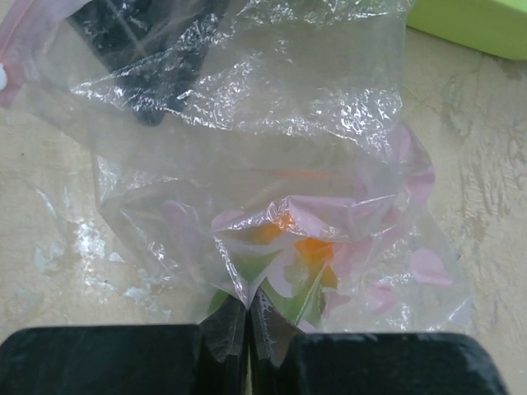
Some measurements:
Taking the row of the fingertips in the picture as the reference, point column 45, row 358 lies below it.
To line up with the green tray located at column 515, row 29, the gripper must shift right.
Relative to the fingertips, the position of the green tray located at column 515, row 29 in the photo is higher.
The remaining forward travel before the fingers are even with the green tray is 145 mm.
